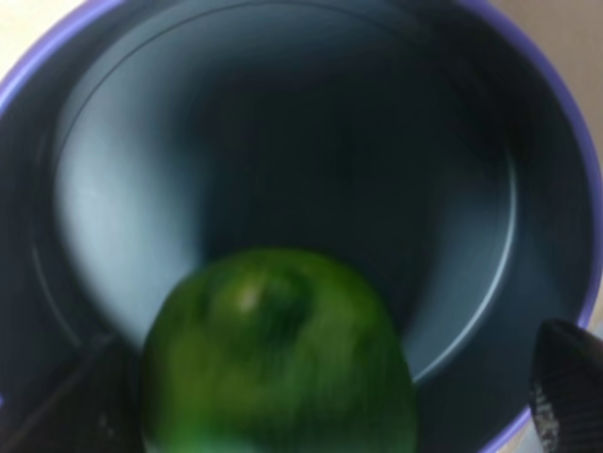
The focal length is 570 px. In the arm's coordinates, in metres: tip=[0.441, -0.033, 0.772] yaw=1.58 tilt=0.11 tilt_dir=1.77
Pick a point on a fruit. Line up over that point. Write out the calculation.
Fruit: pixel (278, 359)
Spot straight below the gripper: (322, 369)
Offset right in the image ≈ -0.010 m
Offset up in the image ≈ 0.012 m
Image right, in the arm's axes = (cos(yaw), sin(yaw)) = (cos(1.58), sin(1.58)) = (-0.009, 1.000)
Image up, in the arm's axes = (-sin(yaw), cos(yaw)) = (-1.000, -0.009)
Move = offset right × image right + offset up × image up = -0.010 × (-0.009, 1.000) + 0.012 × (-1.000, -0.009) = (-0.012, -0.010) m
Goal = tip + move = (0.441, -0.033) + (-0.012, -0.010) = (0.429, -0.043) m
Length of the move = √((-0.012)² + (-0.010)²) = 0.016 m
Lined up before the move (within 0.02 m)? 0.016 < 0.02, so yes
